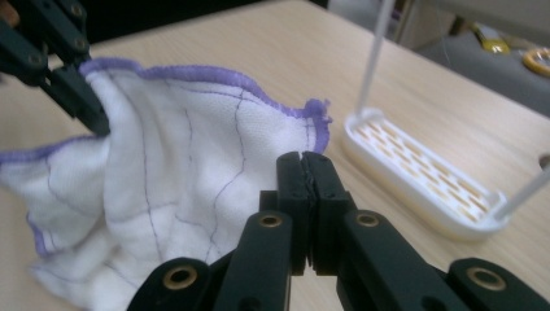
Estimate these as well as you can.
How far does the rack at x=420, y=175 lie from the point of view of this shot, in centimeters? That's 27.3 cm.
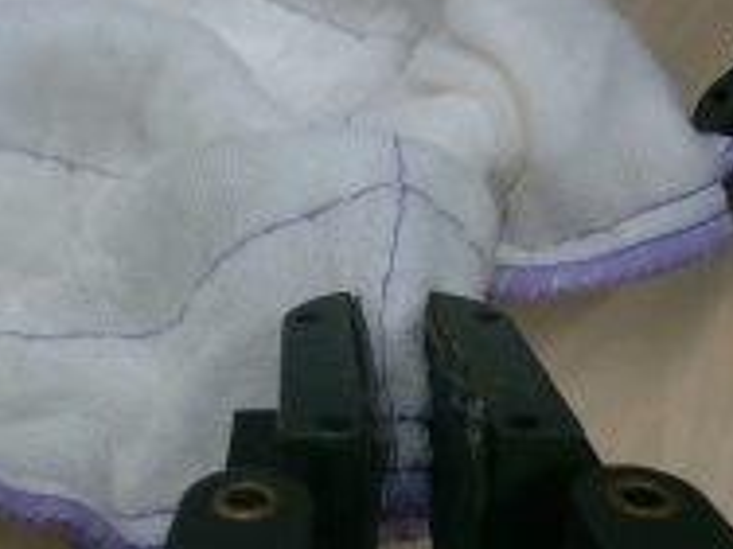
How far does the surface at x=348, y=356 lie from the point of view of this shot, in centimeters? That's 8.9 cm.
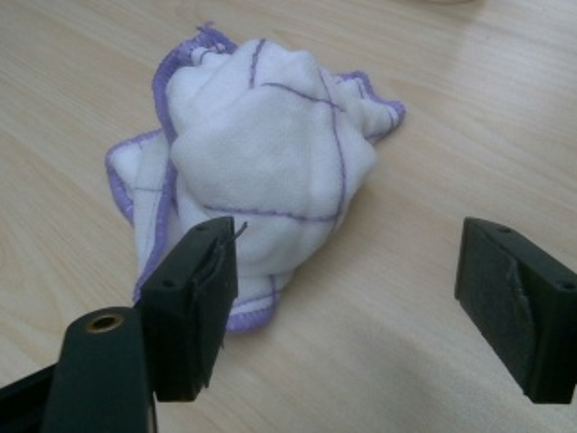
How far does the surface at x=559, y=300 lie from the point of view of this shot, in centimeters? That's 6.1 cm.
